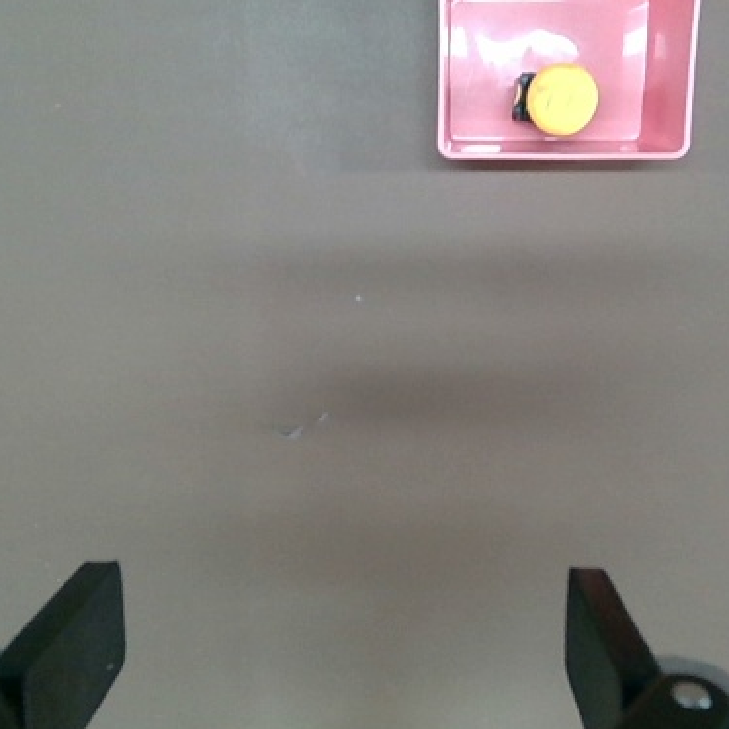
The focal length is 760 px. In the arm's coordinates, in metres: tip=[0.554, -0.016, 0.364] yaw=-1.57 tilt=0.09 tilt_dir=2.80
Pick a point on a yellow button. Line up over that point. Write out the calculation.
Yellow button: at (563, 94)
Spot straight below the gripper: (396, 292)
Error right in the picture ≈ 0.096 m
Error up in the picture ≈ 0.124 m
Picture right, in the arm's axes = (cos(yaw), sin(yaw)) = (cos(-1.57), sin(-1.57)) = (0.001, -1.000)
Picture up, in the arm's axes = (-sin(yaw), cos(yaw)) = (1.000, 0.001)
Move = error right × picture right + error up × picture up = 0.096 × (0.001, -1.000) + 0.124 × (1.000, 0.001) = (0.124, -0.096) m
Goal = tip + move = (0.554, -0.016) + (0.124, -0.096) = (0.678, -0.112) m
Length of the move = √(0.124² + (-0.096)²) = 0.157 m
Already lined up (within 0.02 m)? 0.157 ≥ 0.02, so no
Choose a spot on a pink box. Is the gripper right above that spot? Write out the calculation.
Pink box: at (620, 16)
Spot straight below the gripper: (396, 292)
Error right in the picture ≈ 0.146 m
Error up in the picture ≈ 0.178 m
Picture right, in the arm's axes = (cos(yaw), sin(yaw)) = (cos(-1.57), sin(-1.57)) = (0.001, -1.000)
Picture up, in the arm's axes = (-sin(yaw), cos(yaw)) = (1.000, 0.001)
Move = error right × picture right + error up × picture up = 0.146 × (0.001, -1.000) + 0.178 × (1.000, 0.001) = (0.178, -0.146) m
Goal = tip + move = (0.554, -0.016) + (0.178, -0.146) = (0.732, -0.162) m
Length of the move = √(0.178² + (-0.146)²) = 0.230 m
Lined up (within 0.02 m)? 0.230 ≥ 0.02, so no
